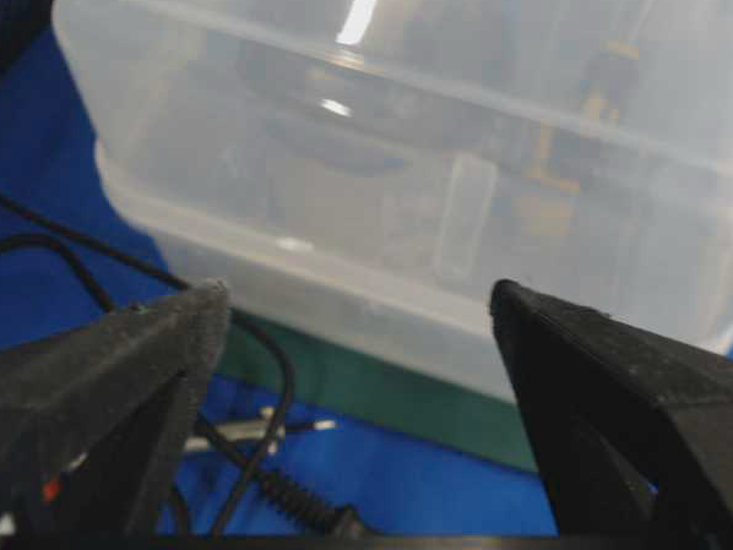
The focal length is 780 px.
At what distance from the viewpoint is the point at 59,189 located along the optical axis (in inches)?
12.04

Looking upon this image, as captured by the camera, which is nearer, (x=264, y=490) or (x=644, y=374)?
(x=644, y=374)

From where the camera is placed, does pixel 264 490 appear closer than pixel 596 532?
No

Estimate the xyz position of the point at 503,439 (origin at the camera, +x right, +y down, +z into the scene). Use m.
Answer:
(0.047, 0.057, 0.270)

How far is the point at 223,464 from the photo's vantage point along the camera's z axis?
0.27 meters

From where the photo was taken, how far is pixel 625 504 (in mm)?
125

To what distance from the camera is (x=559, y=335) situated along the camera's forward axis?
12.5 centimetres

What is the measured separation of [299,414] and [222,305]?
0.12m

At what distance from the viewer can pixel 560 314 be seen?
5.35 inches

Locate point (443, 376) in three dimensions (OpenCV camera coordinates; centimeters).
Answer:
(2.7, 3.5, 27.2)

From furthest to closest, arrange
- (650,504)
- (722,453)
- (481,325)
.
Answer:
(481,325), (650,504), (722,453)

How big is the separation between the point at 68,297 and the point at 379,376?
118 mm

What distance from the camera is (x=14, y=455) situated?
8.8 cm

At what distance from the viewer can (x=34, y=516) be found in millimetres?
88

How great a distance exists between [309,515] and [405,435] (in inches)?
1.72

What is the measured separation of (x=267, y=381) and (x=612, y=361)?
0.605ft

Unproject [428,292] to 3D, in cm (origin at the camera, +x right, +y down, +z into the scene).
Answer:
(1.8, 0.5, 22.7)

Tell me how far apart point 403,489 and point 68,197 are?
17.1cm

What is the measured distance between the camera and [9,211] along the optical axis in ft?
0.98

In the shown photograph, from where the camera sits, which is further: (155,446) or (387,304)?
(387,304)

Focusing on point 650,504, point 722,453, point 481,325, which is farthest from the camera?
point 481,325

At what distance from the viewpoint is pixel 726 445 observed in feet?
0.29

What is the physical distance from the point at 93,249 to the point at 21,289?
30 millimetres
